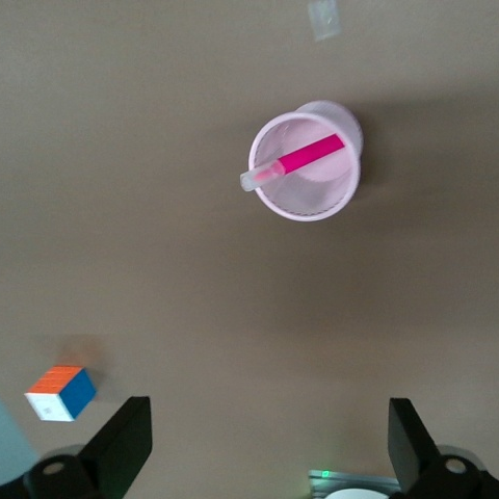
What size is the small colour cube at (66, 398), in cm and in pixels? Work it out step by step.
Physical size ~ 8.5 cm
Edges: (44, 374), (80, 413)
Apparent size = sqrt((80 - 44)**2 + (413 - 374)**2) = 53 px
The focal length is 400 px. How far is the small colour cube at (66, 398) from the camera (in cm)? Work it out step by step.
Depth = focal length * physical size / apparent size = 400 * 8.5 / 53 = 64.2 cm
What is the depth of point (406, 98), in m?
0.366
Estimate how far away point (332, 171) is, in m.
0.407
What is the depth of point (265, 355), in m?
0.557
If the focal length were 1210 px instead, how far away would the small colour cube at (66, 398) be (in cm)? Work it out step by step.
Depth = focal length * physical size / apparent size = 1210 * 8.5 / 53 = 194.1 cm
